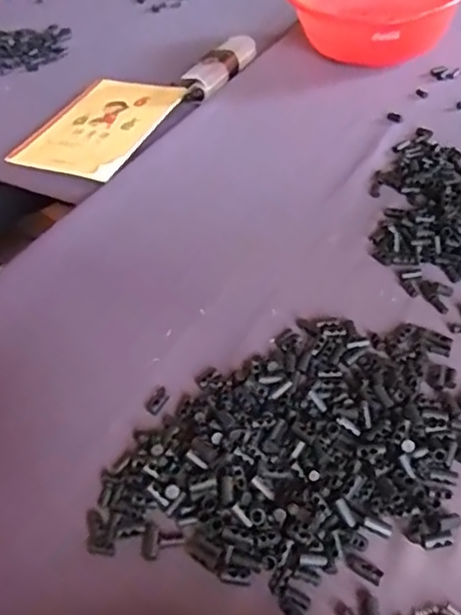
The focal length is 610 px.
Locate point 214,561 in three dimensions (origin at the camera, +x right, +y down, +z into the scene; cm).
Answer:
(-0.9, 15.6, 38.5)

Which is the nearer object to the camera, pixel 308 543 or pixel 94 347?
pixel 308 543

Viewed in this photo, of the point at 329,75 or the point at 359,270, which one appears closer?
the point at 359,270

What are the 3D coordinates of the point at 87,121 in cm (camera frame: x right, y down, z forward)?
(-18.8, -24.6, 80.7)

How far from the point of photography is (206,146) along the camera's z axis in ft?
2.327

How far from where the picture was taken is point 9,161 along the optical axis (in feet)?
2.493

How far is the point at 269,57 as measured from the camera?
876mm

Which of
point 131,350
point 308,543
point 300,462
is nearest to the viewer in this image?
point 308,543

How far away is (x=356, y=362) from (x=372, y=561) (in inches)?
5.92

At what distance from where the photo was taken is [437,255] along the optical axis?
0.539 metres

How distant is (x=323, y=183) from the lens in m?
0.642

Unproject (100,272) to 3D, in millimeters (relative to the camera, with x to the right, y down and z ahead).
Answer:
(-119, -32, 566)

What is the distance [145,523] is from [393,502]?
162 mm

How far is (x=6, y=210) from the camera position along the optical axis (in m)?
0.986

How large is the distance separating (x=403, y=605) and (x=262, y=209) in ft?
1.266

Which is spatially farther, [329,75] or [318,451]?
[329,75]

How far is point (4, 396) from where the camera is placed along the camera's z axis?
0.493 meters

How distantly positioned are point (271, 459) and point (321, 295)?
6.47 inches

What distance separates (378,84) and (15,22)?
0.745m

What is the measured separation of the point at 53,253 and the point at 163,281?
0.372 ft

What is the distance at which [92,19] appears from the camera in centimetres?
109.5

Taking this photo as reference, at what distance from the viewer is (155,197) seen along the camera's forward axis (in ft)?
2.102

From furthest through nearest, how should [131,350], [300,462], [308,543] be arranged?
[131,350], [300,462], [308,543]
